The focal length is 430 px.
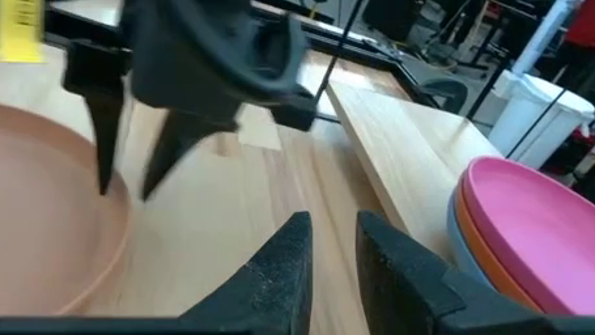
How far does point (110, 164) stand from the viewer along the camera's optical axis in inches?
9.51

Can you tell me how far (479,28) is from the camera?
3.700 metres

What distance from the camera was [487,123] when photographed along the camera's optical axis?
303.1 cm

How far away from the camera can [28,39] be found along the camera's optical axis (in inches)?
7.18

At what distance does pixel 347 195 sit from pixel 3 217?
0.250 m

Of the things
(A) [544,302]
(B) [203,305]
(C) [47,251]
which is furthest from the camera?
(C) [47,251]

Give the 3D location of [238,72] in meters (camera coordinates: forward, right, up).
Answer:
(0.158, -0.022, 0.035)

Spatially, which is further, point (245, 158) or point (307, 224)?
point (245, 158)

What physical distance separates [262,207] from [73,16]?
0.177 metres

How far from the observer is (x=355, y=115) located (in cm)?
40.6

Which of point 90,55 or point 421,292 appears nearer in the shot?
point 421,292

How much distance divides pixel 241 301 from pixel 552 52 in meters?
4.131

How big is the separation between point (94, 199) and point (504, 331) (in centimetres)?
26.9

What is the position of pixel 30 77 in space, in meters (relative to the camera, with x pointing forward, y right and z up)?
(0.343, -0.219, 0.074)

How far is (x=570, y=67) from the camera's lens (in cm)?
346.9

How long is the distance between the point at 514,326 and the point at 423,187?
312 millimetres

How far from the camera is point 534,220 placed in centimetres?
31.3

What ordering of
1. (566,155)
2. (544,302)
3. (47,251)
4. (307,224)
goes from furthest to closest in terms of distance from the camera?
1. (566,155)
2. (47,251)
3. (544,302)
4. (307,224)

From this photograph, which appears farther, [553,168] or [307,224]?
[553,168]

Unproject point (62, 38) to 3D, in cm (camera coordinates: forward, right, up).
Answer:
(20.0, -11.3, 6.2)

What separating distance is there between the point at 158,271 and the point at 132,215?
0.046m

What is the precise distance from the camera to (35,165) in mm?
272

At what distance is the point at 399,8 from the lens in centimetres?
370.5
